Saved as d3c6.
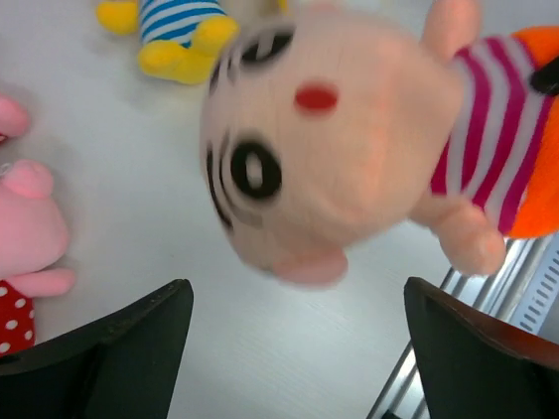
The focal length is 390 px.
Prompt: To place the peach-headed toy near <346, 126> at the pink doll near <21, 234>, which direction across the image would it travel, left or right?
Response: left

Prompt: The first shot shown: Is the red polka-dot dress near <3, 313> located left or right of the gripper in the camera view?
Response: left

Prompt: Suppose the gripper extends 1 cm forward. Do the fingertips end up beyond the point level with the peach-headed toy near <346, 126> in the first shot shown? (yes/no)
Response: no

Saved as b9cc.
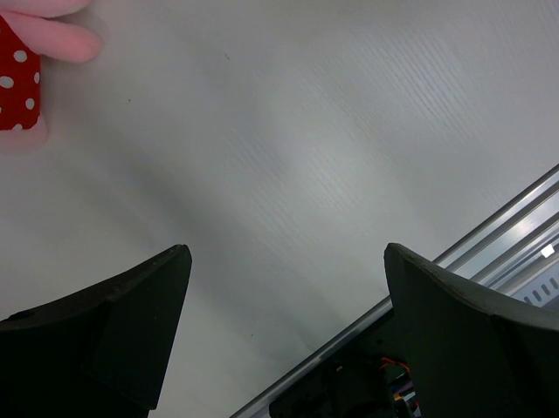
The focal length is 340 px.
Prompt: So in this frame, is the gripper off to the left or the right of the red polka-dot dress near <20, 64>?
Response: right

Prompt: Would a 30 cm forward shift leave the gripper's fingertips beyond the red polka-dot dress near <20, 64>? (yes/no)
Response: yes

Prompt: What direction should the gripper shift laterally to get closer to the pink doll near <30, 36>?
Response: left

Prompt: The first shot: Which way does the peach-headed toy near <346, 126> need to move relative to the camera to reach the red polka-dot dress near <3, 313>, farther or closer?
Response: farther

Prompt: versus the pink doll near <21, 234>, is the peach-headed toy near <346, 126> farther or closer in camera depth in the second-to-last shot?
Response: closer

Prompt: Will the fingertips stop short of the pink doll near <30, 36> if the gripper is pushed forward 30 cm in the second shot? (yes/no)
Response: no

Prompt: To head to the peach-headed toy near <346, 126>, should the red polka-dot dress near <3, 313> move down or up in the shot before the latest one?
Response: up

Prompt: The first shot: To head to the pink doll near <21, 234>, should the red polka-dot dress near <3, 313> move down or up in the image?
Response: up

